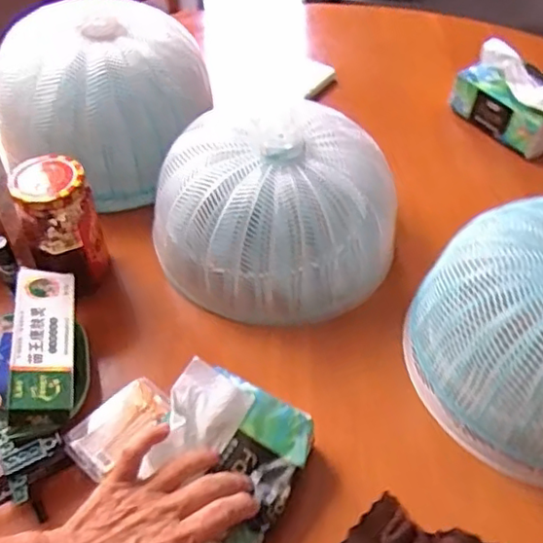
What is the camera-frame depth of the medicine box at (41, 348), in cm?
53.3
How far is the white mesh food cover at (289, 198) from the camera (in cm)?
61.6
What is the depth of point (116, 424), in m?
0.502
